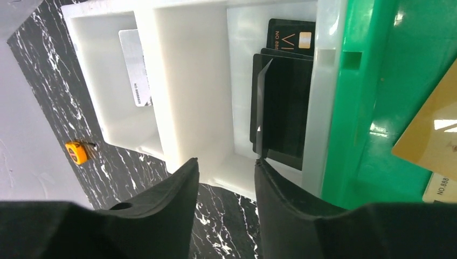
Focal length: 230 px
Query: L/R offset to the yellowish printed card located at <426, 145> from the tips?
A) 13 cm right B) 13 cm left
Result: A)
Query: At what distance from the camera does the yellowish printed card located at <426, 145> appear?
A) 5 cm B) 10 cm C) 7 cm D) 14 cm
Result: D)
